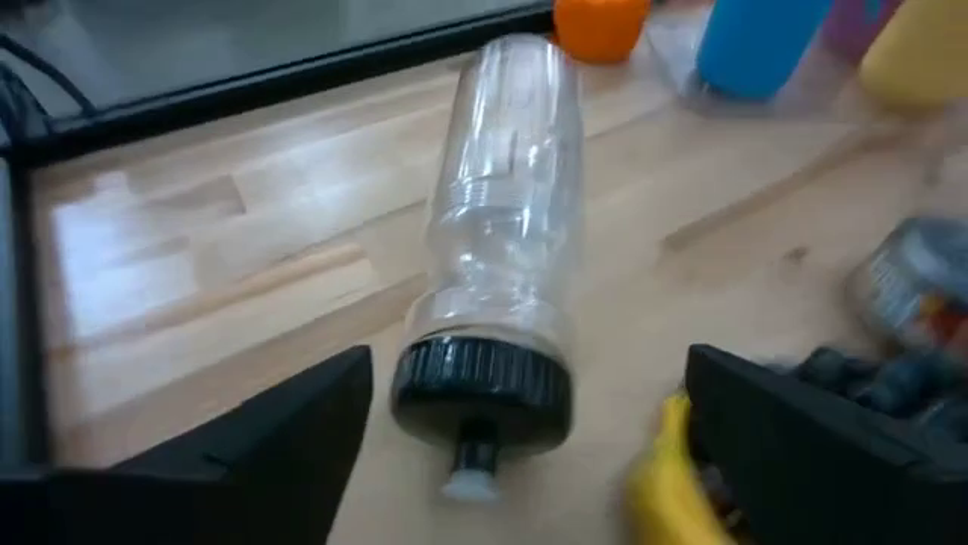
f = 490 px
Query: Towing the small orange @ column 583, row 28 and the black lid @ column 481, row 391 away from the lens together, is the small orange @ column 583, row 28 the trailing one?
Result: No
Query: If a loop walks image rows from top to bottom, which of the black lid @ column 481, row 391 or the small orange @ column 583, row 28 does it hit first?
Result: The small orange
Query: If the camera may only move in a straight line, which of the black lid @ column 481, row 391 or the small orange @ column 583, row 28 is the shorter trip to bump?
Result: The black lid
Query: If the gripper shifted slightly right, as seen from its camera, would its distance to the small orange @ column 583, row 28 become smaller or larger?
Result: Smaller
